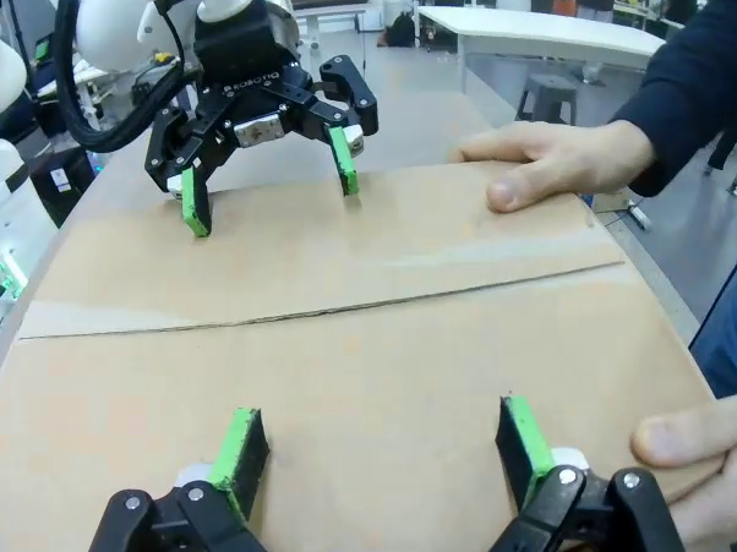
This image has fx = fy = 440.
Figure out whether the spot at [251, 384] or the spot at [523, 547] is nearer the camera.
The spot at [523, 547] sits closer.
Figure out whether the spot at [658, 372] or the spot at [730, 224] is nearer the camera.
The spot at [658, 372] sits closer.
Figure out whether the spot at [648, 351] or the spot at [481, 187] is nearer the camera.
The spot at [648, 351] sits closer.
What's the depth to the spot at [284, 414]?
The spot at [284, 414] sits about 0.157m away.
